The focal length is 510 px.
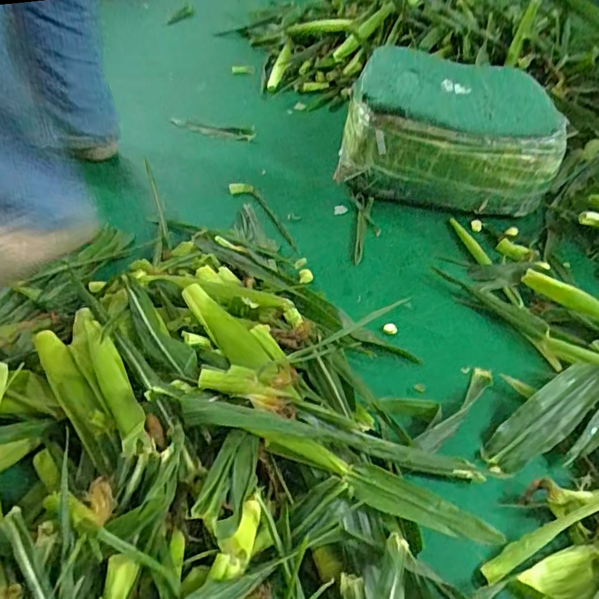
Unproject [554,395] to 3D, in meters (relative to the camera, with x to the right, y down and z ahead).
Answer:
(0.314, 0.118, 0.628)

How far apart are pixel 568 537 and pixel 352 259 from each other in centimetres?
47.1

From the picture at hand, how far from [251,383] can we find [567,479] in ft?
1.28

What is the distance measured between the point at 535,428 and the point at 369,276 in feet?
1.05

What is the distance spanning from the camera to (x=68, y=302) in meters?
0.71

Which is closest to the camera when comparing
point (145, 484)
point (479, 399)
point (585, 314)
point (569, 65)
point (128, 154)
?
point (145, 484)

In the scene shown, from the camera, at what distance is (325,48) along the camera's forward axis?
1.28 meters

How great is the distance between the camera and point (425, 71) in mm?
1006

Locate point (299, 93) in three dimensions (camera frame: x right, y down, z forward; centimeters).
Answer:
(-0.1, -51.7, 128.0)

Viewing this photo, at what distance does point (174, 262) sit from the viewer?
719 millimetres

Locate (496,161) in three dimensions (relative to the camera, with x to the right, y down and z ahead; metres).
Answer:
(0.333, -0.233, 0.862)

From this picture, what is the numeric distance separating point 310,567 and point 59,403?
301 millimetres

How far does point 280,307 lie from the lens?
64.6 centimetres

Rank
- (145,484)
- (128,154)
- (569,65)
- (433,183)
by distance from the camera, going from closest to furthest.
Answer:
1. (145,484)
2. (433,183)
3. (128,154)
4. (569,65)

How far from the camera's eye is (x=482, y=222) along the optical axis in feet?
3.10

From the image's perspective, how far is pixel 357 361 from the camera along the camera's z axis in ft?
2.19

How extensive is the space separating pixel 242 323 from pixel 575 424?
1.351 feet

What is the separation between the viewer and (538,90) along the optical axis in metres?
0.96

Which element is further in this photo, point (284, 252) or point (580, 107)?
point (580, 107)

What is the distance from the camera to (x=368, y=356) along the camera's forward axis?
68.2 centimetres

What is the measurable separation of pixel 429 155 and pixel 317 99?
0.54m

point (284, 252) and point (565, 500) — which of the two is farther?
point (284, 252)
